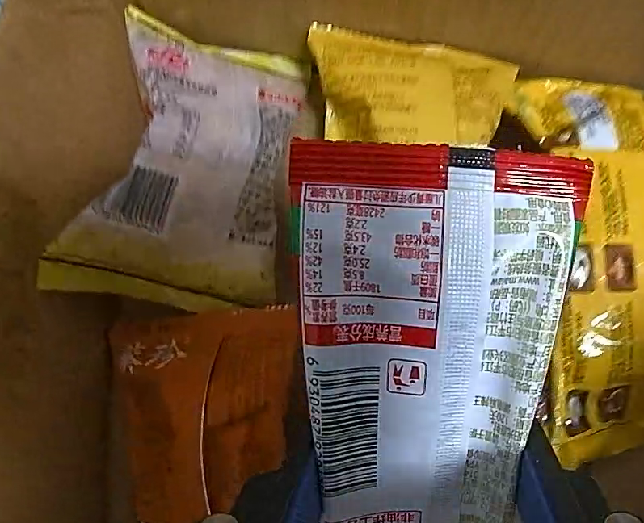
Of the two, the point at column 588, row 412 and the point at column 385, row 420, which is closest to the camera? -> the point at column 385, row 420
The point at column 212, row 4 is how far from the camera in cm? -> about 17.5 cm
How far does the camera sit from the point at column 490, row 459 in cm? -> about 10.1 cm
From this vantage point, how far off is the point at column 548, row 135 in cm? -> about 17.0 cm
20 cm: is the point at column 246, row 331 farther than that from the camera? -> no
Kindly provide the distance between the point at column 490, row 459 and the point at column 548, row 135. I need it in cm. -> about 12.5 cm
